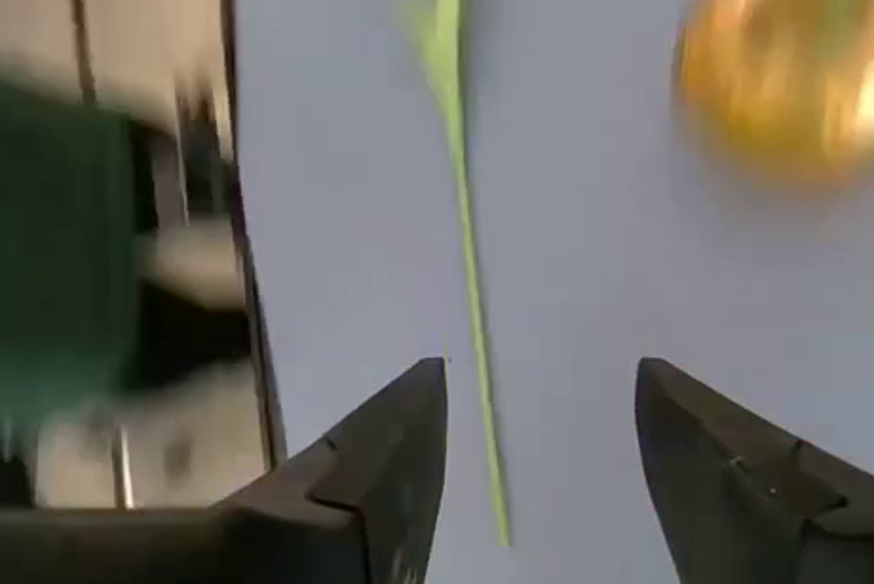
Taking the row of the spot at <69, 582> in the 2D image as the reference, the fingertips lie above it.
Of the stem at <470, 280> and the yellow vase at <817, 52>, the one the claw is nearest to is the yellow vase.
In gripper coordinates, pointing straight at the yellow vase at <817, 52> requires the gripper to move up.
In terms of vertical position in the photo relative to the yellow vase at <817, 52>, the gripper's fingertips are further down.
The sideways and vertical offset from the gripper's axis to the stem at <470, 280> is 1.9 cm left and 5.0 cm down.
